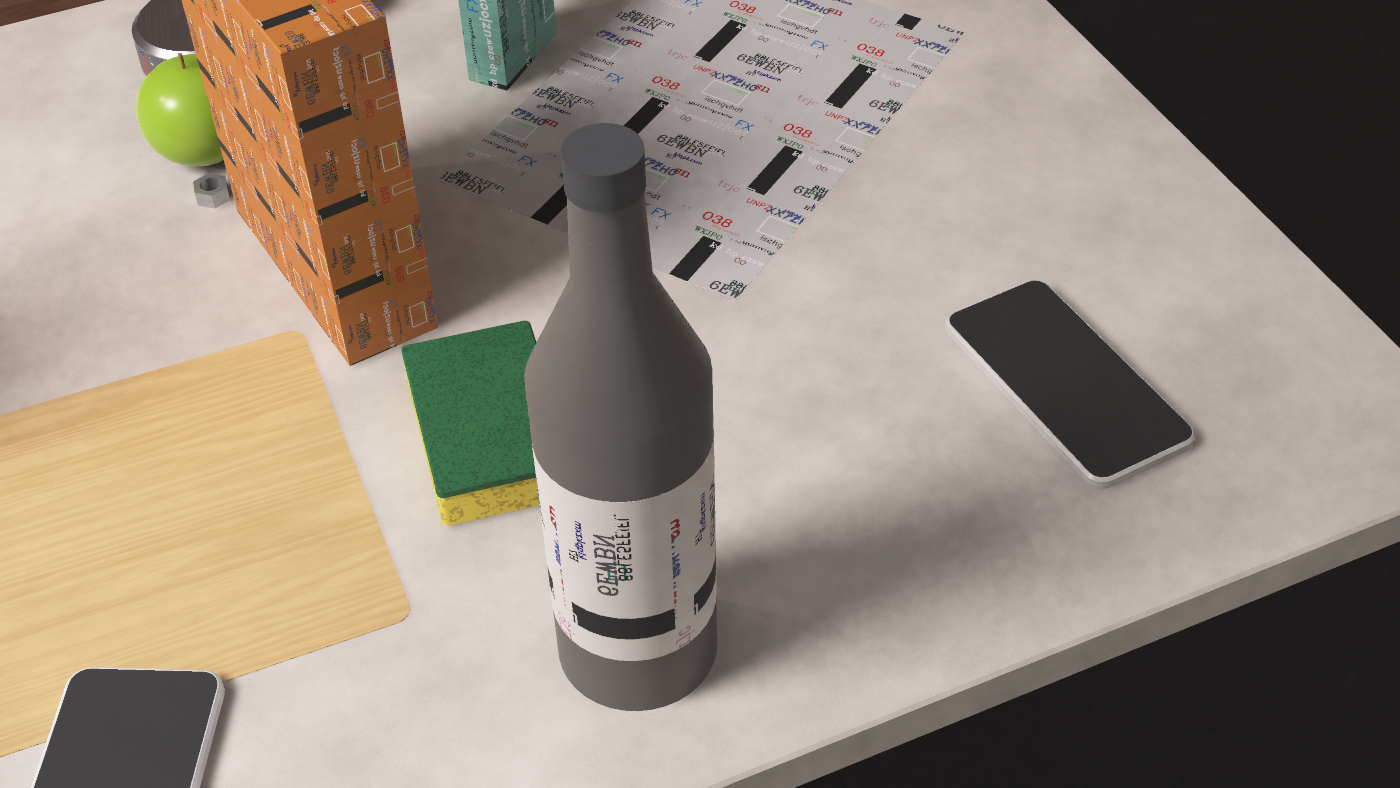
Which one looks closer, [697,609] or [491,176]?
[697,609]

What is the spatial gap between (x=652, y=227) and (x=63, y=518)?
0.368 meters

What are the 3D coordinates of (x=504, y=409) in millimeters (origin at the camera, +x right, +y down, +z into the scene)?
(-101, 8, 943)

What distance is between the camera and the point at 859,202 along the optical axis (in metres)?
1.094

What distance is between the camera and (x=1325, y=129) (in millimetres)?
2590

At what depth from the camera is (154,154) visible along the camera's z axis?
1.137 meters

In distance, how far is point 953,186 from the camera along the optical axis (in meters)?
1.102

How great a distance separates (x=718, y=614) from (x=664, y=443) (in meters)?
0.187

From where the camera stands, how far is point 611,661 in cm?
82.2

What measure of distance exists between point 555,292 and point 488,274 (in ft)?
0.140

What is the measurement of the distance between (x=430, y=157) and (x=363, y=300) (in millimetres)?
178

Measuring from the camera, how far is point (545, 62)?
3.921ft

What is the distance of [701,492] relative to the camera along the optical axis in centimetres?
76.4

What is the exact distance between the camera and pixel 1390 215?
2461mm

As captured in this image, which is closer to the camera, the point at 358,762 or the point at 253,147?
the point at 358,762

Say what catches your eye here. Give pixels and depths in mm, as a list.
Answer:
- phone (1070,384): 976 mm

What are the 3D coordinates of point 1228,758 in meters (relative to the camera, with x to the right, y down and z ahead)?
(0.544, 0.375, 1.887)

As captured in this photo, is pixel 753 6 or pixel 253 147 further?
pixel 753 6
